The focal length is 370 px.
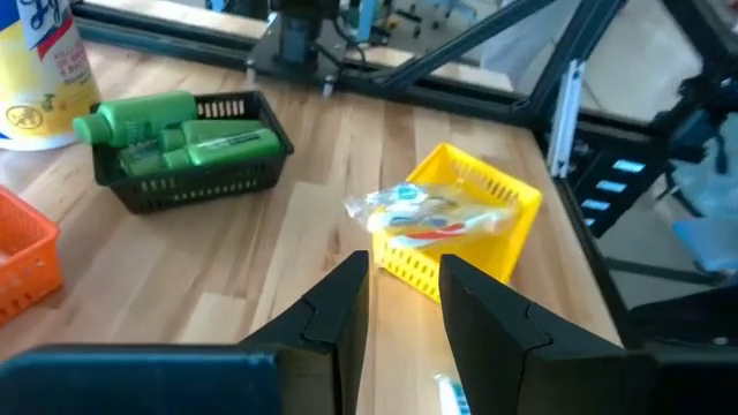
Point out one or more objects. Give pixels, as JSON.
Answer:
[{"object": "yellow bin", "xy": [491, 254]}]

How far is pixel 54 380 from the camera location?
1.38 inches

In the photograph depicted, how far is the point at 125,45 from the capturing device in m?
0.507

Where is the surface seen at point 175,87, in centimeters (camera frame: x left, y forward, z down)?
(24.7, 46.8, -15.6)

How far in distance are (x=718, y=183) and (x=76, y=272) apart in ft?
7.904

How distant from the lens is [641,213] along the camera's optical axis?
1900mm

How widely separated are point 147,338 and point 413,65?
43.9 cm

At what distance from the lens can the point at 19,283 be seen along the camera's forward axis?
9.23 inches

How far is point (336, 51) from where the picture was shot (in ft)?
1.851

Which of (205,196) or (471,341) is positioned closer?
(471,341)

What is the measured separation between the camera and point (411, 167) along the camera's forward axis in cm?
44.5

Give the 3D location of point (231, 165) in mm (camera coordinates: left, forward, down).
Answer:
(122, 323, -39)

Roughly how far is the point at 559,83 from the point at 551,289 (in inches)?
11.95

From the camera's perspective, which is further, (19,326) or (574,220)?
(574,220)

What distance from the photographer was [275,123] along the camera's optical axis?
36.3 cm

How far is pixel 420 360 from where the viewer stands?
11.18 inches

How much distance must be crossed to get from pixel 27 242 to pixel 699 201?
2472 millimetres
